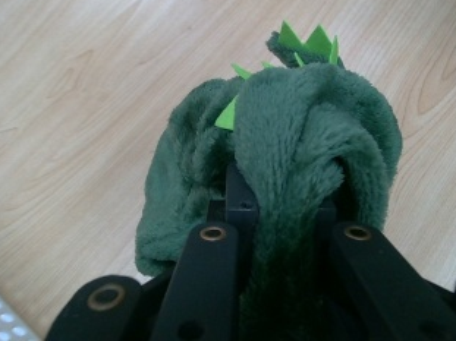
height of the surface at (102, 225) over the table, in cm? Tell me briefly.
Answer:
It's 0.0 cm up.
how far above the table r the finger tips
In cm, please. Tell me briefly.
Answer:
I'd estimate 13.8 cm.
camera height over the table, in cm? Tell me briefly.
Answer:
The camera is at 24.9 cm.
